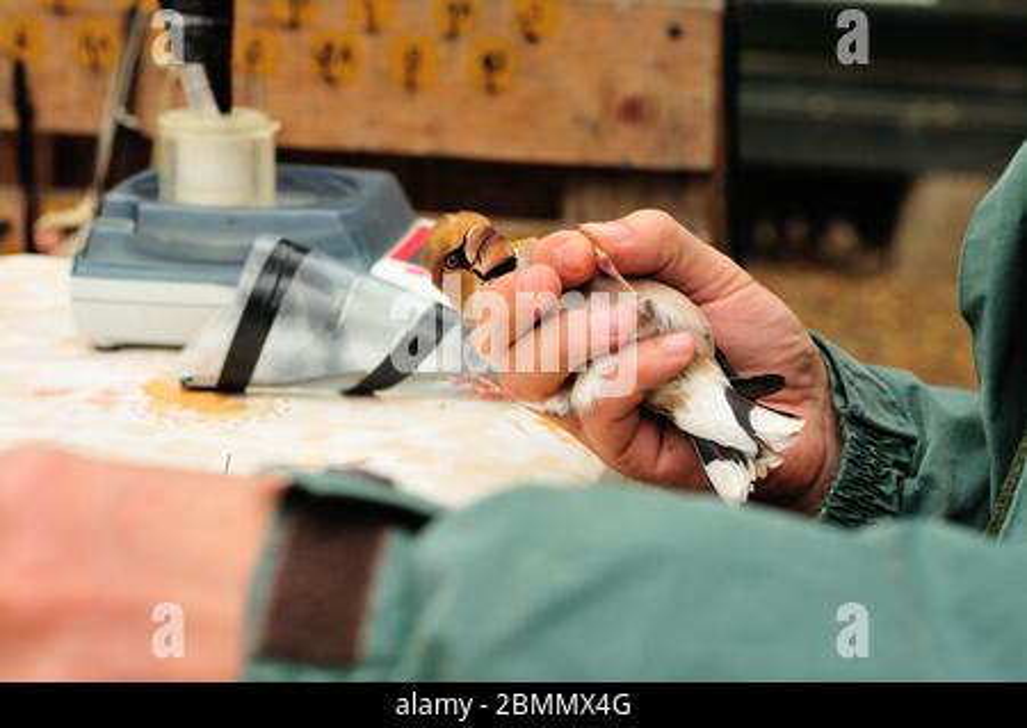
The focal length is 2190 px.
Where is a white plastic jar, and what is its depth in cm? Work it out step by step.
Position in the image: (217, 158)
Opposite edges: (158, 151), (272, 165)
Span in the image = √((272 − 158)² + (165 − 151)²) = 115 px
Physical span ≈ 5.9 cm
Distance = focal length × physical span / span in the image = 2190 × 5.9 / 115 = 112.4 cm
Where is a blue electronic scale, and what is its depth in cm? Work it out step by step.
Position in the image: (213, 247)
Opposite edges: (71, 293), (405, 197)
Span in the image = √((405 − 71)² + (293 − 197)²) = 348 px
Physical span ≈ 17.4 cm
Distance = focal length × physical span / span in the image = 2190 × 17.4 / 348 = 109.5 cm
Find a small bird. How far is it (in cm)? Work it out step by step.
Position in the image: (662, 313)
Opposite edges: (439, 222), (781, 455)
Span in the image = √((781 − 439)² + (455 − 222)²) = 414 px
Physical span ≈ 16.7 cm
Distance = focal length × physical span / span in the image = 2190 × 16.7 / 414 = 88.3 cm
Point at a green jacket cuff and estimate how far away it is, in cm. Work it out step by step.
Position in the image: (866, 443)
Opposite edges: (854, 359), (872, 521)
Span in the image = √((872 − 854)² + (521 − 359)²) = 163 px
Physical span ≈ 7.1 cm
Distance = focal length × physical span / span in the image = 2190 × 7.1 / 163 = 95.4 cm
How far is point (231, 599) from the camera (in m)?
0.606
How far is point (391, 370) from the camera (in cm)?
101.4
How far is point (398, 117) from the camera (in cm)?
150.5
